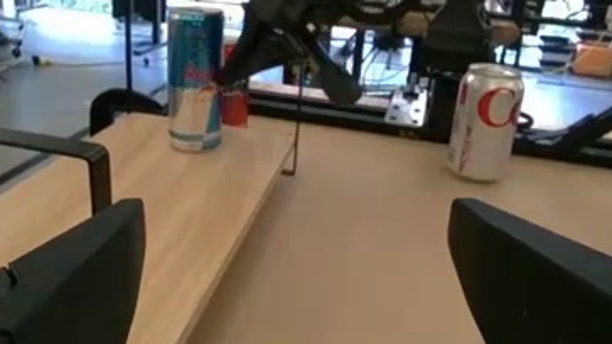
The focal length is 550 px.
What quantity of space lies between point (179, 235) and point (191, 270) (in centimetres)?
4.2

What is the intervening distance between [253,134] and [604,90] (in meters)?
3.08

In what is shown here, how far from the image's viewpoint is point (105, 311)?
3.33 inches

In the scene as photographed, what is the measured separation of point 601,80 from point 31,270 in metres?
3.76

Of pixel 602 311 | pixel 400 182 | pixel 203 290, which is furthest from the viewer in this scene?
pixel 400 182

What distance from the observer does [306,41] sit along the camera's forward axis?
1.435 ft

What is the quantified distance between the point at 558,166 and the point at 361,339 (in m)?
0.42

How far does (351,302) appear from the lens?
0.43 m

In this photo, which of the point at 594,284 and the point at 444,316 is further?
the point at 444,316

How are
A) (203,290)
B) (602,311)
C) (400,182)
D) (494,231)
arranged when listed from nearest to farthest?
(602,311) < (494,231) < (203,290) < (400,182)

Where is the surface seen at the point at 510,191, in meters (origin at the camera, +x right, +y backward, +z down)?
(0.217, -0.617, 0.019)

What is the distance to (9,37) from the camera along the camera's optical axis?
2.86 m

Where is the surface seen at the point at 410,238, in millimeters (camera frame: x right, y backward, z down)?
(93, -518, 60)

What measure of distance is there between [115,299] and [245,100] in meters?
0.56

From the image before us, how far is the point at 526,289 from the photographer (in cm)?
8.9

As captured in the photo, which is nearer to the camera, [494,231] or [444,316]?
[494,231]

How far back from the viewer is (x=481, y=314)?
10.2cm

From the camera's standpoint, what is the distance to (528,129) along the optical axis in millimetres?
732

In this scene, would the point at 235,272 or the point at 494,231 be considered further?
the point at 235,272

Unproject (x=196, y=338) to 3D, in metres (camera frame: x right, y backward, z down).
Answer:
(-0.075, -0.373, 0.112)

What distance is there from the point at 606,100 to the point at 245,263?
2.97 meters

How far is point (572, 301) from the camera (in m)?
0.08

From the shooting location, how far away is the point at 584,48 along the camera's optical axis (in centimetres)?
331.1
